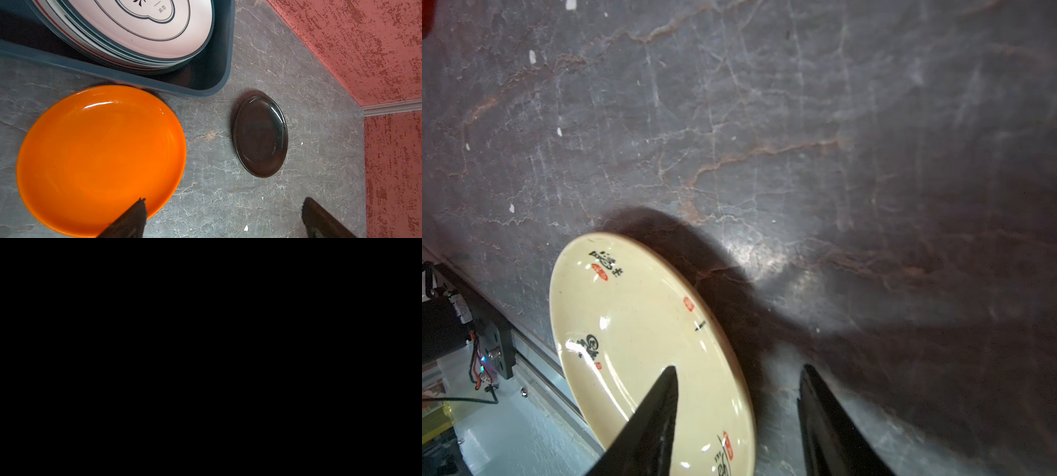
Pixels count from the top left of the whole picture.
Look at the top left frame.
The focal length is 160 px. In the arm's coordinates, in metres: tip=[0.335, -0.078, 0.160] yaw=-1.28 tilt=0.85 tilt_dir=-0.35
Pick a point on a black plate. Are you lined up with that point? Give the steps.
Black plate: at (260, 138)
Going straight down, the gripper lands at: (162, 177)
Error right in the picture: about 0.185 m
Error up in the picture: about 0.051 m
Picture right, in the arm's axes = (cos(yaw), sin(yaw)) = (cos(-1.28), sin(-1.28)) = (0.287, -0.958)
Picture up, in the arm's axes = (-sin(yaw), cos(yaw)) = (0.958, 0.287)
Move = error right * picture right + error up * picture up = 0.185 * (0.287, -0.958) + 0.051 * (0.958, 0.287) = (0.102, -0.163) m
Goal = tip + move = (0.335, -0.078) + (0.102, -0.163) = (0.437, -0.241) m
Length of the move = sqrt(0.102^2 + (-0.163)^2) = 0.192 m
Lined up (within 0.02 m)? 0.192 >= 0.02, so no
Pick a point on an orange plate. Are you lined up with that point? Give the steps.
Orange plate: at (98, 159)
Going straight down, the gripper lands at: (162, 177)
Error right in the picture: about -0.068 m
Error up in the picture: about 0.023 m
Picture right, in the arm's axes = (cos(yaw), sin(yaw)) = (cos(-1.28), sin(-1.28)) = (0.287, -0.958)
Picture up, in the arm's axes = (-sin(yaw), cos(yaw)) = (0.958, 0.287)
Move = error right * picture right + error up * picture up = -0.068 * (0.287, -0.958) + 0.023 * (0.958, 0.287) = (0.003, 0.072) m
Goal = tip + move = (0.335, -0.078) + (0.003, 0.072) = (0.338, -0.006) m
Length of the move = sqrt(0.003^2 + 0.072^2) = 0.072 m
Lined up (within 0.02 m)? 0.072 >= 0.02, so no
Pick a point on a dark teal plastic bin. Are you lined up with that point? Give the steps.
Dark teal plastic bin: at (227, 49)
Going straight down, the gripper lands at: (162, 177)
Error right in the picture: about 0.058 m
Error up in the picture: about 0.154 m
Picture right, in the arm's axes = (cos(yaw), sin(yaw)) = (cos(-1.28), sin(-1.28)) = (0.287, -0.958)
Picture up, in the arm's axes = (-sin(yaw), cos(yaw)) = (0.958, 0.287)
Move = error right * picture right + error up * picture up = 0.058 * (0.287, -0.958) + 0.154 * (0.958, 0.287) = (0.164, -0.011) m
Goal = tip + move = (0.335, -0.078) + (0.164, -0.011) = (0.499, -0.089) m
Length of the move = sqrt(0.164^2 + (-0.011)^2) = 0.164 m
Lined up (within 0.02 m)? 0.164 >= 0.02, so no
